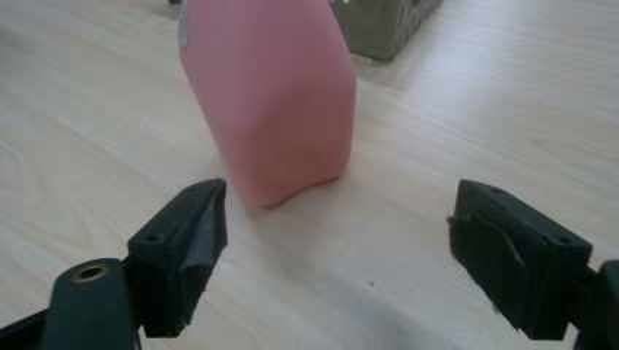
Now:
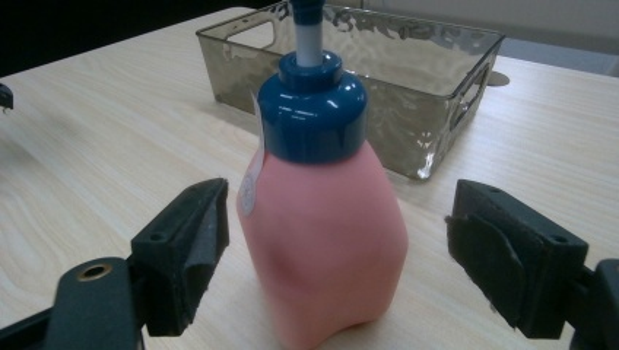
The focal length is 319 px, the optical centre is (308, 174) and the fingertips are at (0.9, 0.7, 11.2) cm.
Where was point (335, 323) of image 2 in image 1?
[293, 176]
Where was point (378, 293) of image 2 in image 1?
[333, 142]
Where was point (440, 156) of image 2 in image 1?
[403, 33]
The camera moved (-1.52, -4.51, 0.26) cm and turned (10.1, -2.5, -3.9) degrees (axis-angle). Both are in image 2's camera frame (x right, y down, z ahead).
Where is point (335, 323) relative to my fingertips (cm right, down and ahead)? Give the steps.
Same point in image 1: (293, 176)
Lens distortion: small
Corrected for the turn = (293, 176) rotated by (-10.1, 2.5, 3.9) degrees = (305, 232)
Disparity in y = 232 - 323 = -91 px
Pixels from centre = 232 - 174 = 58 px
Depth = (focal length × move down - pixels from centre × move ahead) / disparity = (319 × (-4.51) - 58 × 0.26) / (-91) = (-1438.69 - 15.08) / (-91) = -1453.77 / (-91) = 16.0 cm
Right of the camera = (x - centre x) × depth / focal length = (335 - 308) × 16.0 / 319 = 1.4 cm
Down from the camera = (y - centre y) × depth / focal length = (323 - 174) × 16.0 / 319 = 7.5 cm
From the fingertips = (right, down, depth) - fingertips = (1.4, 7.5, 16.0) - (0.9, 0.7, 11.2) = (0.5, 6.8, 4.8) cm
Is that point where the fingertips would close? no
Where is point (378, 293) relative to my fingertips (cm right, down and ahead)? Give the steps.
Same point in image 1: (333, 142)
Lens distortion: small
Corrected for the turn = (333, 142) rotated by (-10.1, 2.5, 3.9) degrees = (347, 201)
Disparity in y = 201 - 293 = -92 px
Pixels from centre = 201 - 174 = 27 px
Depth = (focal length × move down - pixels from centre × move ahead) / disparity = (319 × (-4.51) - 27 × 0.26) / (-92) = (-1438.69 - 7.02) / (-92) = -1445.71 / (-92) = 15.7 cm
Right of the camera = (x - centre x) × depth / focal length = (378 - 308) × 15.7 / 319 = 3.4 cm
Down from the camera = (y - centre y) × depth / focal length = (293 - 174) × 15.7 / 319 = 5.9 cm
From the fingertips = (right, down, depth) - fingertips = (3.4, 5.9, 15.7) - (0.9, 0.7, 11.2) = (2.5, 5.2, 4.5) cm
Is that point where the fingertips would close? no
